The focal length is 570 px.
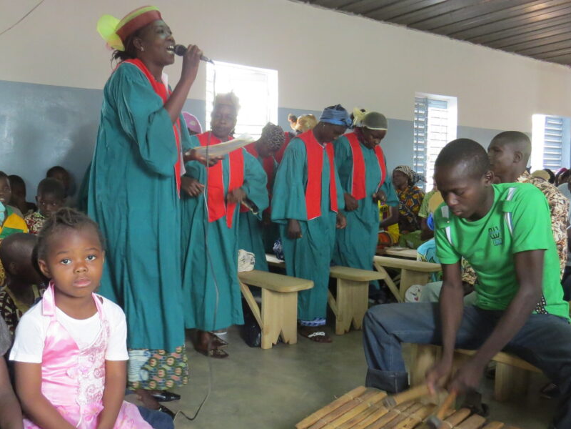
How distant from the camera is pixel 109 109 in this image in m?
2.53

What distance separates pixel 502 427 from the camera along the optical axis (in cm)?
194

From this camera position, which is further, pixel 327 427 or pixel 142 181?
pixel 142 181

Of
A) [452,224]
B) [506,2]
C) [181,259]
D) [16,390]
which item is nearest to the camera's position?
[16,390]

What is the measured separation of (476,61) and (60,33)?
6.23 meters

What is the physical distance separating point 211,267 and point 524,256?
1.71m

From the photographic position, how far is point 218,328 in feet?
11.6

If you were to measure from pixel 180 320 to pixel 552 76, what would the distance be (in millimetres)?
9497

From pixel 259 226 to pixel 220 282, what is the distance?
1112mm

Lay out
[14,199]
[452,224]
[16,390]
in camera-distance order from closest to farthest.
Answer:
[16,390], [452,224], [14,199]

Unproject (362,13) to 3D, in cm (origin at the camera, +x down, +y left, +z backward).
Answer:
(-250, -95, -719)

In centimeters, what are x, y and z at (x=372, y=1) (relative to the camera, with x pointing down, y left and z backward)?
(-247, -101, -668)

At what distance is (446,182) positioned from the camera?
2.12 meters

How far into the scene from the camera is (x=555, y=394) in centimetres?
303

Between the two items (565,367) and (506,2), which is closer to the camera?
(565,367)

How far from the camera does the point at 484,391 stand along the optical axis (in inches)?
121

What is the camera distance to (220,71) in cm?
610

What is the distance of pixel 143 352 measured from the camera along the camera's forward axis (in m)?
2.52

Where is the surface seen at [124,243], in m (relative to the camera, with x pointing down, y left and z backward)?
(0.13, 0.71, -2.48)

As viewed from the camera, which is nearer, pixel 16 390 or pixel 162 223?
pixel 16 390

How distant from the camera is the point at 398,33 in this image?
7.69 metres

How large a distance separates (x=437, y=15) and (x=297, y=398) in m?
5.89

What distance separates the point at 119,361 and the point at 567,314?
1.73 meters
